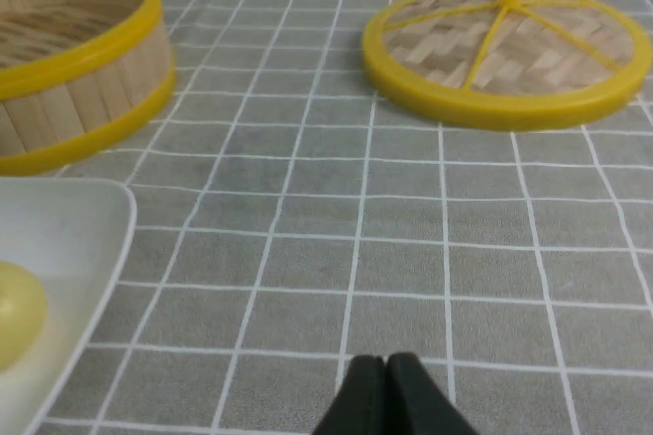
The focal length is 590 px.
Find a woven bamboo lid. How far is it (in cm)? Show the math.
Pixel: (553, 49)
Endpoints: (367, 64), (650, 64)
Span in pixels = 650 - 367 = 283 px
Actual span ~ 21.2 cm
Depth = focal length * actual span / span in pixels = 590 * 21.2 / 283 = 44.2 cm
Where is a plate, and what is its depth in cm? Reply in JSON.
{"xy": [51, 224], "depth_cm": 32.9}
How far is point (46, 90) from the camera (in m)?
0.36
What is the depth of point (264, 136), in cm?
41.5
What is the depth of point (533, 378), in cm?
26.0
